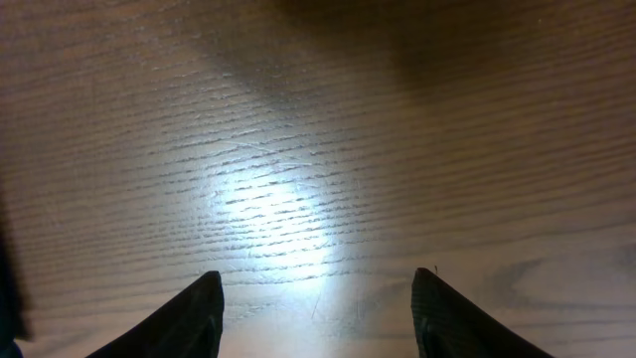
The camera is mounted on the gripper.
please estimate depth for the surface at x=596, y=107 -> Depth: 15.2 cm.
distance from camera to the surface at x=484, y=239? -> 18.1 cm, roughly.
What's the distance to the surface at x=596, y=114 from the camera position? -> The camera is 15.3 cm from the surface at x=596, y=114.
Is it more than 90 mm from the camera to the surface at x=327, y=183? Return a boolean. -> true
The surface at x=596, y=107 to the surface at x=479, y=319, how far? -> roughly 14.7 cm
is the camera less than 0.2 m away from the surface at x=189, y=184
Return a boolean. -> true
